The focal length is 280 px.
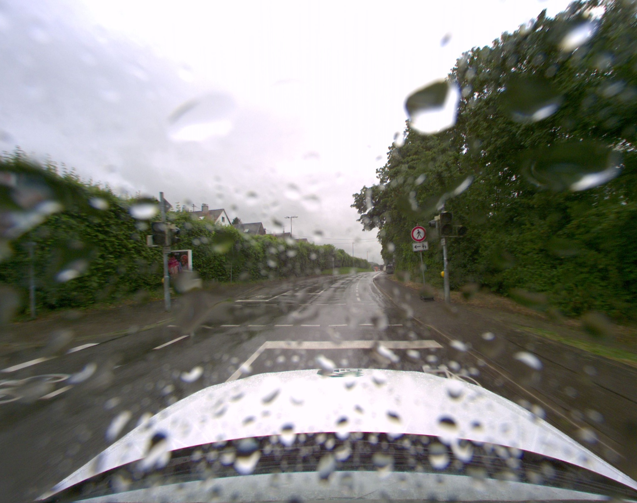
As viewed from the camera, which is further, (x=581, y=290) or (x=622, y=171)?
(x=581, y=290)

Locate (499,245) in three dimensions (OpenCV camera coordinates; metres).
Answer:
(6.26, -0.20, 9.15)

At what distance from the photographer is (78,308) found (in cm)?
927

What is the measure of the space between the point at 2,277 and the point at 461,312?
12.3 m

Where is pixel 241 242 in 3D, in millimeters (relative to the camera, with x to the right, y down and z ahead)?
(-5794, -592, 21593)

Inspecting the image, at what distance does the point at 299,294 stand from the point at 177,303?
6099 millimetres

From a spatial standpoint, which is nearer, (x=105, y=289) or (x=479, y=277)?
(x=479, y=277)

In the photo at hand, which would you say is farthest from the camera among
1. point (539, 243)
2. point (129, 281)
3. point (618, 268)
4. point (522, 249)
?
point (129, 281)

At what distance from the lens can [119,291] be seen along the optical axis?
36.0 ft

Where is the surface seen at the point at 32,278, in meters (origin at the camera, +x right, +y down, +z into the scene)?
(-7.82, 0.75, 8.11)

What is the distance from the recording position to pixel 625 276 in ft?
18.6

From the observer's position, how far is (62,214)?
890 centimetres

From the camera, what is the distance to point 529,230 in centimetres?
833

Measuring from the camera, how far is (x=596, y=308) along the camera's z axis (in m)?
6.11

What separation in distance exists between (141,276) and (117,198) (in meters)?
3.27

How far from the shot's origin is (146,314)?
9.16 m

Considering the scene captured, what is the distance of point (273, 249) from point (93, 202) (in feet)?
59.3

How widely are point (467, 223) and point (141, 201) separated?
14.3 metres

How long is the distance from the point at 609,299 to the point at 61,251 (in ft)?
48.2

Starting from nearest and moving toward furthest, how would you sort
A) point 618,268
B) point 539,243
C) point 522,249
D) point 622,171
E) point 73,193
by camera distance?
point 622,171, point 618,268, point 539,243, point 522,249, point 73,193

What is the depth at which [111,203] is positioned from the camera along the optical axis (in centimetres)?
1059

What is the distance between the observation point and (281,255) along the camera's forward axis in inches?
1202
